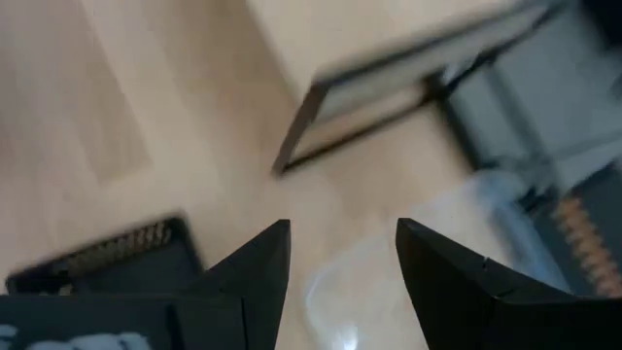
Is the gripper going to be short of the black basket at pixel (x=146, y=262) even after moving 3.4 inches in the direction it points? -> Yes
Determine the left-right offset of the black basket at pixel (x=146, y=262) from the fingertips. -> Just about 14.5 centimeters to the left.
